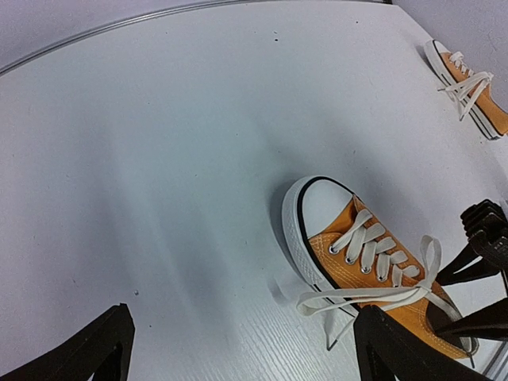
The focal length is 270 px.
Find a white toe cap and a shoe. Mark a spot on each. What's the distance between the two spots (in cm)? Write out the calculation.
White toe cap: at (325, 200), depth ≈ 22.4 cm
Shoe: at (468, 86), depth ≈ 36.9 cm
Difference in the image plane ≈ 40.5 cm
Depth difference = 36.9 − 22.4 = 14.5 cm
Distance = √(difference in the image plane² + depth difference²) = √(40.5² + 14.5²) = 43.0 cm
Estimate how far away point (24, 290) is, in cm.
18.6
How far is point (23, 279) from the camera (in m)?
0.190
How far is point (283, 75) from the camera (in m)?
0.337
